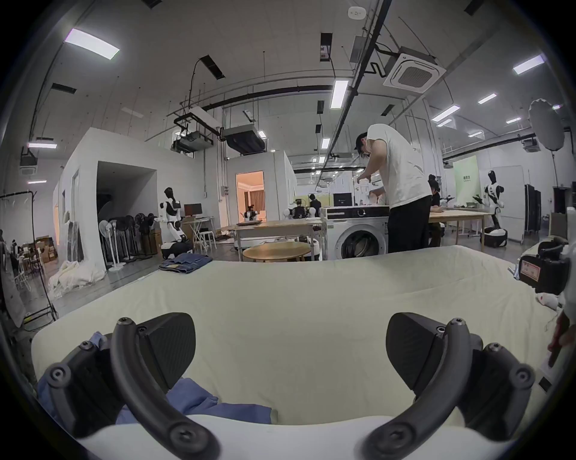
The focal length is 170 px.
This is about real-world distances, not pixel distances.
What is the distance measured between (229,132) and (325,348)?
18.951 feet

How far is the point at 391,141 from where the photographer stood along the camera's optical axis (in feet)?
3.118

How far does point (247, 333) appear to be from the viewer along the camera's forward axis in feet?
1.176

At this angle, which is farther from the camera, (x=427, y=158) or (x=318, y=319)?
(x=427, y=158)

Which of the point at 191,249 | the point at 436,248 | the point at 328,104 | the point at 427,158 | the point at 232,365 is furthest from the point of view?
the point at 328,104

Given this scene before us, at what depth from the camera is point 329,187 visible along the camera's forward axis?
8.186 m

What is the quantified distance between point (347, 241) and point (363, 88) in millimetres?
6442

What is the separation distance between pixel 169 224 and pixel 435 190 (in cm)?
476.1

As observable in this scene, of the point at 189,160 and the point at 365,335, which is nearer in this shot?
the point at 365,335

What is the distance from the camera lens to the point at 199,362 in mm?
247

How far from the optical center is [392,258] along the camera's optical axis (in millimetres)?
808

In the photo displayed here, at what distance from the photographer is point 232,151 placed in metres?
6.303

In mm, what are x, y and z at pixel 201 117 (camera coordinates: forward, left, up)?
(3272, 2148, 2813)

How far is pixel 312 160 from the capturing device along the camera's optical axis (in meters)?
8.503

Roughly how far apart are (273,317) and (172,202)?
3.659 metres

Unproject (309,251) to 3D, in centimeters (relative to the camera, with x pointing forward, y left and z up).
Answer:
(167.0, -20.9, -20.4)

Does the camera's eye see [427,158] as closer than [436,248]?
No

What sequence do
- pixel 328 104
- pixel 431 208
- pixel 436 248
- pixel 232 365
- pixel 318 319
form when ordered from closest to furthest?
pixel 232 365
pixel 318 319
pixel 436 248
pixel 431 208
pixel 328 104

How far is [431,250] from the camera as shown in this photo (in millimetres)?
829

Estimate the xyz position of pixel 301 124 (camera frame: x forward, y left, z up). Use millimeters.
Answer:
(7544, -661, 5363)

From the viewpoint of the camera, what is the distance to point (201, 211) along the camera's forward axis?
5323 millimetres

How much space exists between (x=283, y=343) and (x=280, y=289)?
28.4cm

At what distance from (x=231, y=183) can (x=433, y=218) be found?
642.4cm
